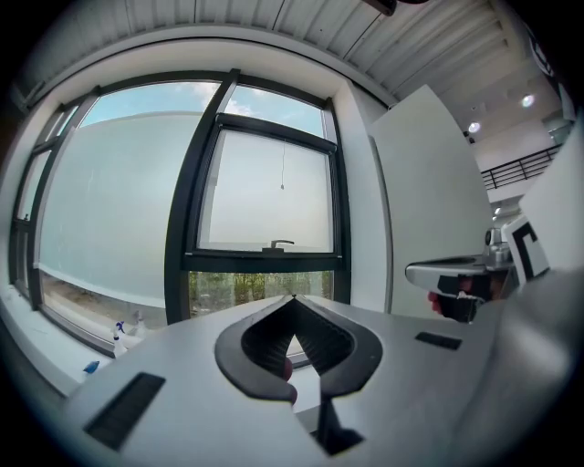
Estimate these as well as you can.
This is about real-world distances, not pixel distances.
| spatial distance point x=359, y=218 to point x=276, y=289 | 64.7 centimeters |
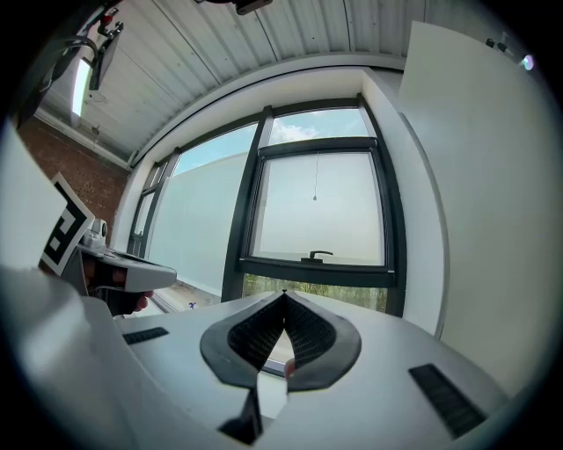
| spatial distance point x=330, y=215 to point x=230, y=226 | 68.7 centimeters |
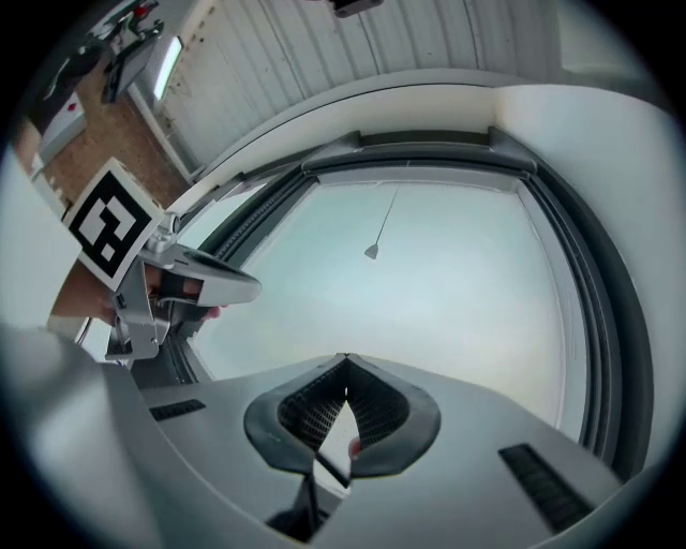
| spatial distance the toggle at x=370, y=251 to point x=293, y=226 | 29.4 centimeters |
